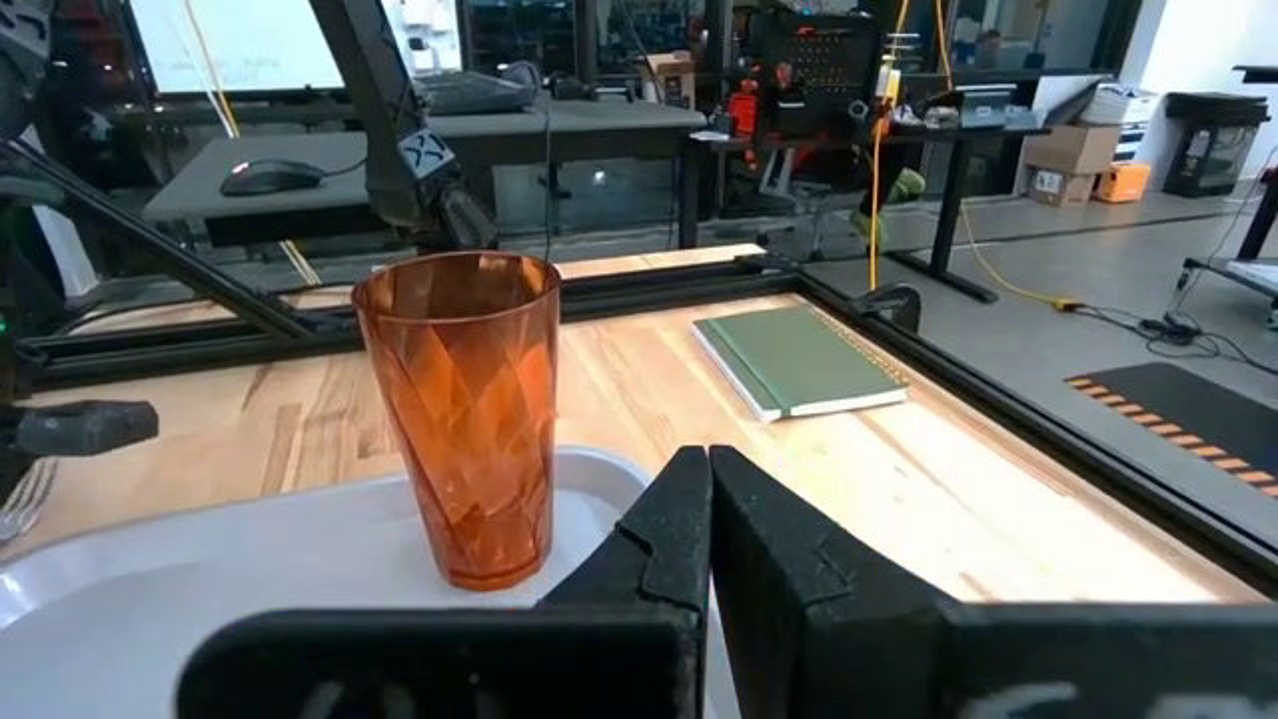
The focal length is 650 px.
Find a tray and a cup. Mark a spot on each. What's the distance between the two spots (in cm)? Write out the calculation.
Tray: at (116, 598), depth ≈ 32.3 cm
Cup: at (486, 288), depth ≈ 32.7 cm
Offset in the image plane ≈ 24.2 cm
Depth offset = 32.7 - 32.3 = 0.4 cm
Total distance = √(offset in the image plane² + depth offset²) = √(24.2² + 0.4²) = 24.2 cm
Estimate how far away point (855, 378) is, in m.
0.534
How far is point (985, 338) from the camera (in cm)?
273.1
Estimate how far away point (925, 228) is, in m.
3.840
